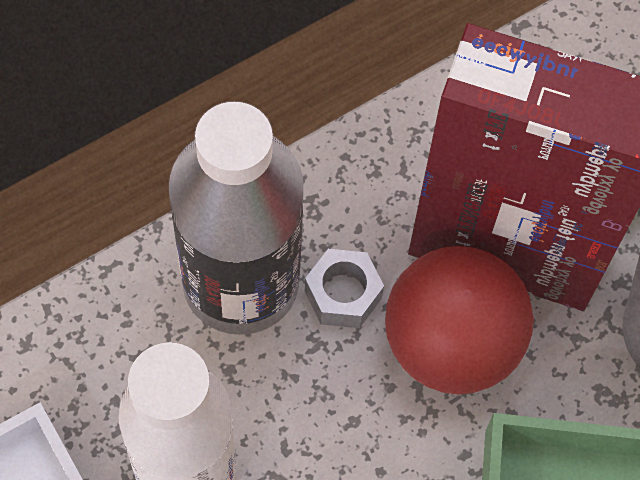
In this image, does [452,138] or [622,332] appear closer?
[452,138]

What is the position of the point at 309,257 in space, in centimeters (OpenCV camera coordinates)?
(-0.5, 0.8, 74.4)

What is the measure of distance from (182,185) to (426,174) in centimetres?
10.7

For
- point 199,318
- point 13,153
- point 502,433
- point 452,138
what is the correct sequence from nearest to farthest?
point 452,138
point 502,433
point 199,318
point 13,153

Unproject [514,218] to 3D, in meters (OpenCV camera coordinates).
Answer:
(0.085, -0.009, 0.672)

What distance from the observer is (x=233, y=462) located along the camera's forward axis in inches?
26.02

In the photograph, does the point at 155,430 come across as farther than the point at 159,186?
No

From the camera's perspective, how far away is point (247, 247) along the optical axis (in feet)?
2.07

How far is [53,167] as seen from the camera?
4.666ft

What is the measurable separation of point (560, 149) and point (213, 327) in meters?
0.20

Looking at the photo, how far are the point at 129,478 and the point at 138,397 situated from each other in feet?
0.46

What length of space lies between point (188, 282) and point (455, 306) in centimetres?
12.2

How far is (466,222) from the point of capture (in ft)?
2.27

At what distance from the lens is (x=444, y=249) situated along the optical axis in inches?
27.20

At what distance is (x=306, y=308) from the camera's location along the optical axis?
0.73m

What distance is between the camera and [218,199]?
2.020 ft

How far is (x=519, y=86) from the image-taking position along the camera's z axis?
1.969 feet
